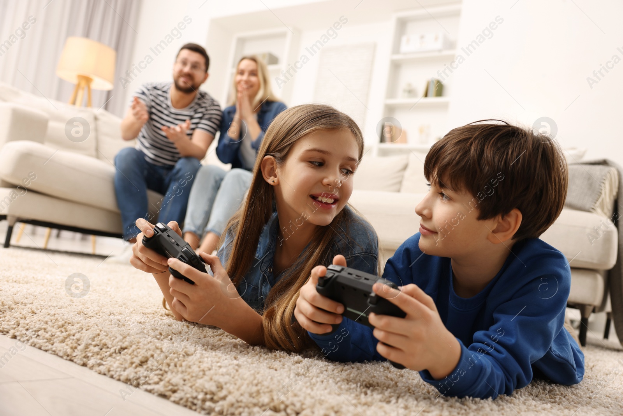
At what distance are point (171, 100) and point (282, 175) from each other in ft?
4.61

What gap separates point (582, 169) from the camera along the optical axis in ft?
5.40

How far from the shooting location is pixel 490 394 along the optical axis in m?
0.62

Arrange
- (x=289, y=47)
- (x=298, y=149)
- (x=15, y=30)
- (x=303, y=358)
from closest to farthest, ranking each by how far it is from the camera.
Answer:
(x=303, y=358)
(x=298, y=149)
(x=15, y=30)
(x=289, y=47)

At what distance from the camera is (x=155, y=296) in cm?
123

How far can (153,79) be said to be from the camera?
4477mm

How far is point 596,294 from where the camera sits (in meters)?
1.43

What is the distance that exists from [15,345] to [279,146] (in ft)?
1.98

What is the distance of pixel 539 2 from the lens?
119 inches

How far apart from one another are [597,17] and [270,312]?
3.16 meters

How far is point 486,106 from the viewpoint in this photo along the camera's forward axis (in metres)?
3.13

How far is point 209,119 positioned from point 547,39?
7.85 feet

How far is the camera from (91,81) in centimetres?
342

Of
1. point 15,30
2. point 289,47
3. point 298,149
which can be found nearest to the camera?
point 298,149

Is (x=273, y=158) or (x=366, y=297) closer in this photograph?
(x=366, y=297)

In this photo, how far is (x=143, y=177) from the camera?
2061 mm

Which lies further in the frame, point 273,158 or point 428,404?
point 273,158

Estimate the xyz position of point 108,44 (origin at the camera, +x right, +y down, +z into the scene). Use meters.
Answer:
(-1.96, -1.58, 4.20)

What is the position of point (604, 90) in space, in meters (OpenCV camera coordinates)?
(1.87, -0.75, 2.78)

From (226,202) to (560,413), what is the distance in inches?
52.5

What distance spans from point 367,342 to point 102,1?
4.50 meters

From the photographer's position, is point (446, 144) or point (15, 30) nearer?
point (446, 144)

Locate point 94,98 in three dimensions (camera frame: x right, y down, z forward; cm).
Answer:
(-201, -101, 403)
